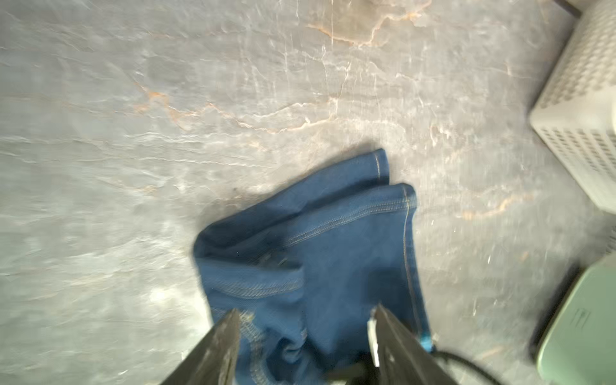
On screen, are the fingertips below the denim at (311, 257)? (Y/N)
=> Y
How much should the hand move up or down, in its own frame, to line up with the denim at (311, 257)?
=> down: 3.7 inches
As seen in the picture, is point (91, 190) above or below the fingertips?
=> above
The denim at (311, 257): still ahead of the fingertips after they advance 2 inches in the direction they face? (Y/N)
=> Y
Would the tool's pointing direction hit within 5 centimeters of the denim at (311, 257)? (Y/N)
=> N
